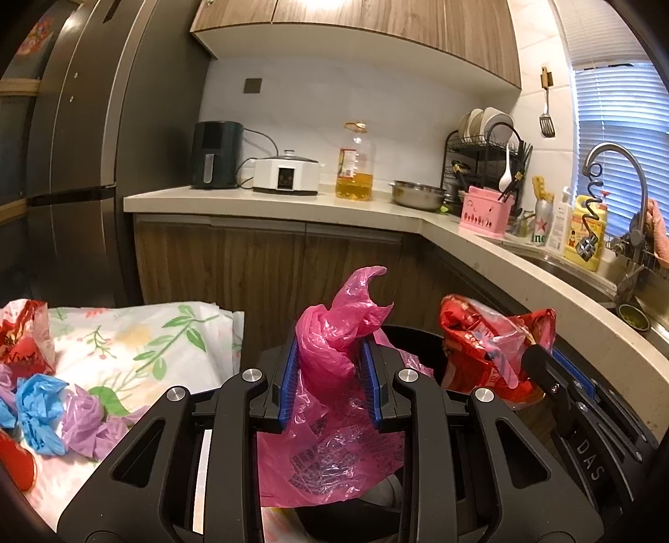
Question: Is it the case that the floral cloth near (138,334) is closer to the camera than the pink bag near (335,439)?
A: Yes B: No
Answer: B

Question: Tell me how far into the scene the surface at (432,328) sits, measured from the camera.
A: 35.9cm B: 64.3cm
Answer: B

Question: From this vantage point, how far off is the surface at (453,395)?
A: 4.6cm B: 7.1cm C: 11.1cm D: 17.2cm
Answer: B

Question: how much behind the surface at (189,361) is the surface at (159,244)
A: 42.2cm B: 60.5cm
Answer: A

Question: Depth check: which is nearer the camera, the surface at (482,298) or the surface at (420,203)?
A: the surface at (420,203) B: the surface at (482,298)
Answer: B

